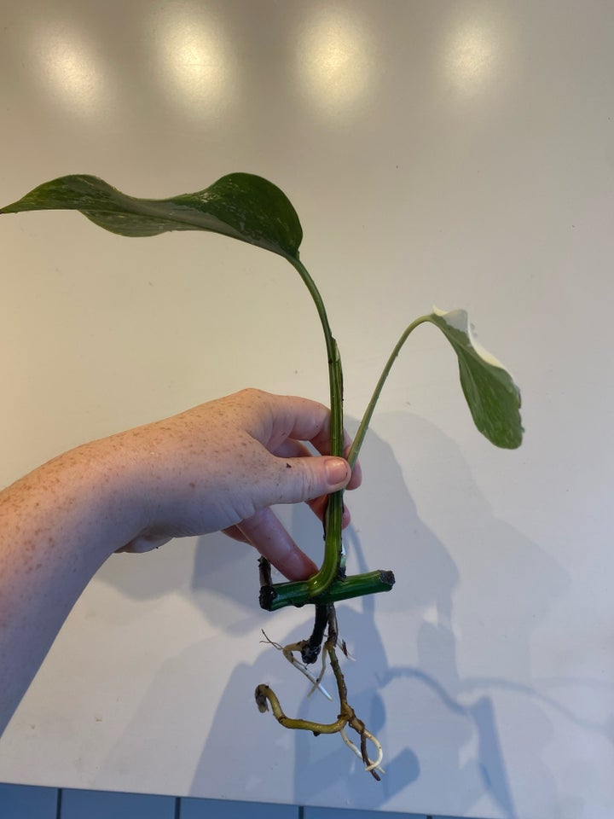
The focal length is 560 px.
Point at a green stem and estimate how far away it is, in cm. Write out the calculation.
Position in the image: (335, 445)
Endpoints: (297, 258), (330, 583)
Size in the image = sqrt((330 - 297)^2 + (583 - 258)^2) = 327 px
True size ≈ 17.9 cm
Distance = focal length * true size / size in the image = 560 * 17.9 / 327 = 30.7 cm
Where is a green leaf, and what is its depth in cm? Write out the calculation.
Position in the image: (483, 382)
Endpoints: (436, 307), (516, 445)
Size in the image = sqrt((516 - 436)^2 + (445 - 307)^2) = 160 px
True size ≈ 7.4 cm
Distance = focal length * true size / size in the image = 560 * 7.4 / 160 = 25.9 cm
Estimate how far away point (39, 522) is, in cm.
24.5
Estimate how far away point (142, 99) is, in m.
0.416
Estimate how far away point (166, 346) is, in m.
0.410
